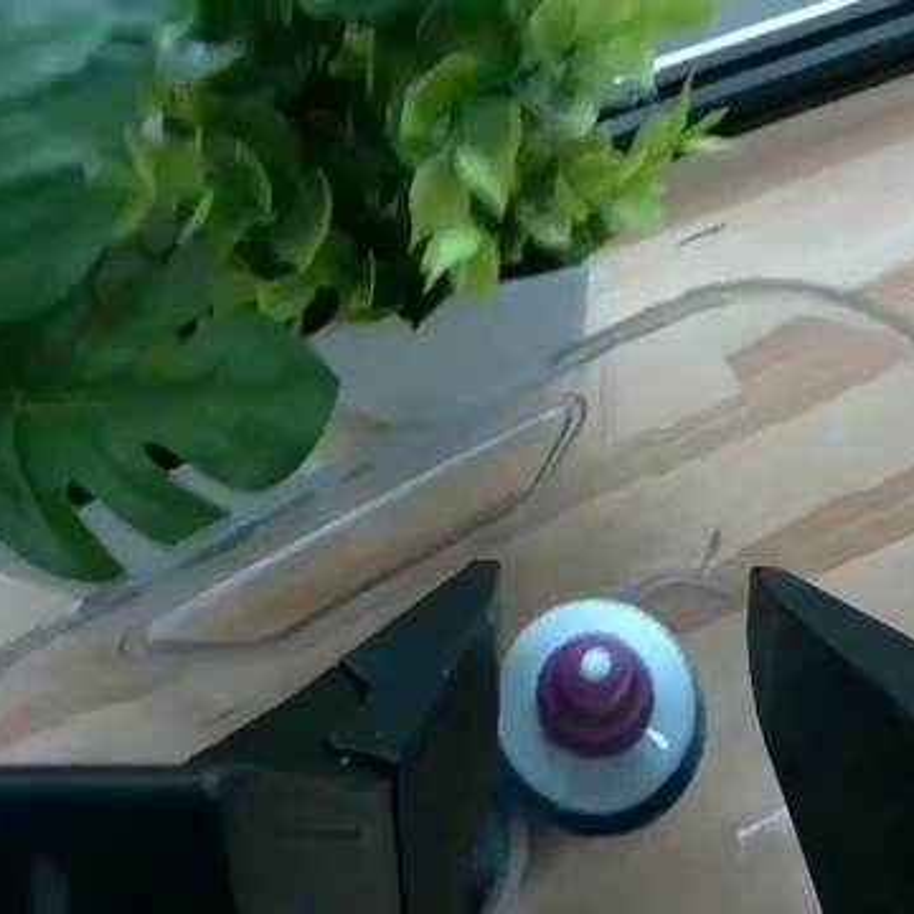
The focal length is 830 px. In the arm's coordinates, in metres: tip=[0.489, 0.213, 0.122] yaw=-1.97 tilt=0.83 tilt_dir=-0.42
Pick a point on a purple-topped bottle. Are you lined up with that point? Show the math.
Purple-topped bottle: pixel (597, 712)
Where the gripper would land, going straight down: (640, 609)
Offset right in the picture ≈ -0.006 m
Offset up in the picture ≈ -0.013 m
Picture right, in the arm's axes = (cos(yaw), sin(yaw)) = (cos(-1.97), sin(-1.97)) = (-0.389, -0.921)
Picture up, in the arm's axes = (-sin(yaw), cos(yaw)) = (0.921, -0.389)
Move = offset right × picture right + offset up × picture up = -0.006 × (-0.389, -0.921) + (-0.013) × (0.921, -0.389) = (-0.010, 0.011) m
New position = tip + move = (0.489, 0.213) + (-0.010, 0.011) = (0.479, 0.224) m
Length of the move = √((-0.010)² + 0.011²) = 0.015 m
Lined up (within 0.02 m)? 0.015 < 0.02, so yes
